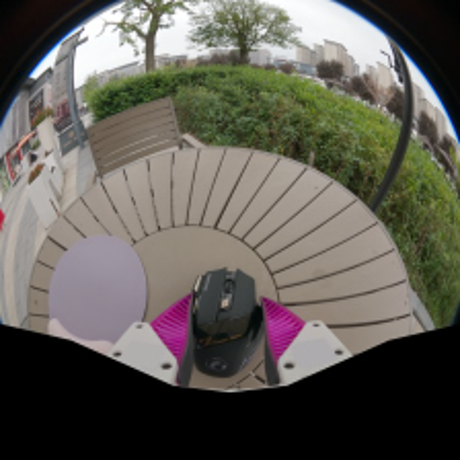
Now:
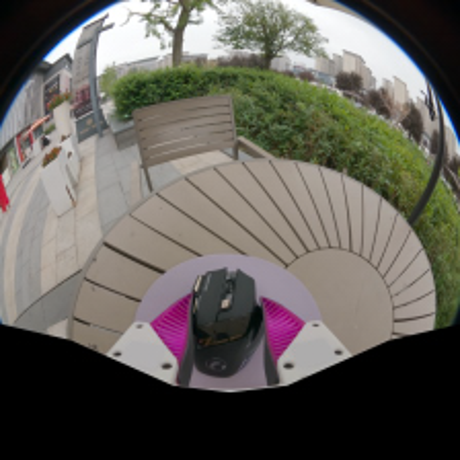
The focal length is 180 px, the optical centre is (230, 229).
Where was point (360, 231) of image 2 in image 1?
[245, 203]
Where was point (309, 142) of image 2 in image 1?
[273, 130]
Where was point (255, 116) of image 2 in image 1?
[221, 111]
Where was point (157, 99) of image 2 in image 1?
[130, 106]
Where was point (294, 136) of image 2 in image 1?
[259, 126]
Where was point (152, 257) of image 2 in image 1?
[66, 242]
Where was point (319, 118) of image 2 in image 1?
[283, 104]
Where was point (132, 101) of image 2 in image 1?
[106, 111]
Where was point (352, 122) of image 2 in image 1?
[320, 104]
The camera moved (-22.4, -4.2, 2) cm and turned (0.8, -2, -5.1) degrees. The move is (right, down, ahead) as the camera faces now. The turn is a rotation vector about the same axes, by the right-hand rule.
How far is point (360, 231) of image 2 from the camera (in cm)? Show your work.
In image 1: (245, 203)
Lens distortion: too large to triangulate
Depth by eye ≈ 29.6 cm
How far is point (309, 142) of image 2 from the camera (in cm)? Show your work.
In image 1: (273, 130)
Lens distortion: too large to triangulate
Depth by eye ≈ 152.6 cm
